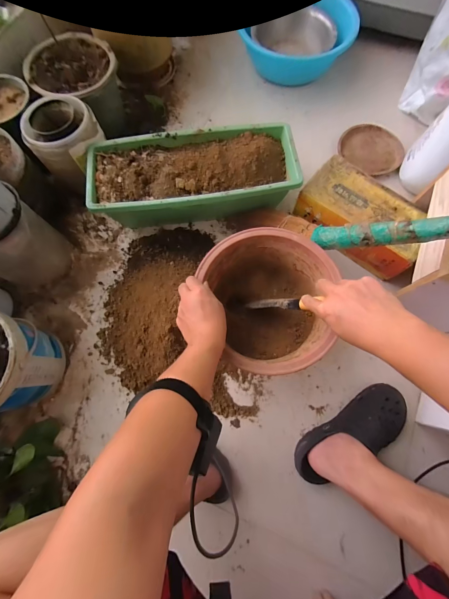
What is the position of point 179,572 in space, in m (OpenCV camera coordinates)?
(-0.058, 0.358, 0.339)

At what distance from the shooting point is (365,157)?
2.512 feet

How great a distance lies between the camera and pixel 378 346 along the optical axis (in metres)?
0.299

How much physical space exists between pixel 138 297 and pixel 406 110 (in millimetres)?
967

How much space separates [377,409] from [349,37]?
1035 mm

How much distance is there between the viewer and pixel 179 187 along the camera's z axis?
1.985 feet

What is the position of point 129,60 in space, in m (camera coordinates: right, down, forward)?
(-0.276, -0.697, 0.755)

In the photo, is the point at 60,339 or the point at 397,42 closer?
the point at 60,339

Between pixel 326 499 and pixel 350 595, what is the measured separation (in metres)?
0.155

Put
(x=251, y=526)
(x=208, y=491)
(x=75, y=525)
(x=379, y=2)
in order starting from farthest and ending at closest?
1. (x=379, y=2)
2. (x=251, y=526)
3. (x=208, y=491)
4. (x=75, y=525)

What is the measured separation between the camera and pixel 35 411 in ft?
1.940

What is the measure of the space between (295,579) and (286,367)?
17.61 inches

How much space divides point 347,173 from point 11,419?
98.0cm

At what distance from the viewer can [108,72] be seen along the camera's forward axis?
2.091 feet

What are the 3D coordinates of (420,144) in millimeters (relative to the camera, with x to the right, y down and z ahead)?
(495, -393, 654)

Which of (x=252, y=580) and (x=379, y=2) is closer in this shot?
(x=252, y=580)

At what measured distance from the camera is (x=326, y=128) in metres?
0.827

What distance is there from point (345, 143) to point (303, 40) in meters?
0.382

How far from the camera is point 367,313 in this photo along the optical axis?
31.1cm

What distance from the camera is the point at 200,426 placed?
29.0cm

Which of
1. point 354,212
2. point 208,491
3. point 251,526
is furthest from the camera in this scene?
point 354,212

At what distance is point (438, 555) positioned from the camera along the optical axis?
0.341 meters

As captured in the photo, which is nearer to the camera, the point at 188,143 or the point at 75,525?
the point at 75,525
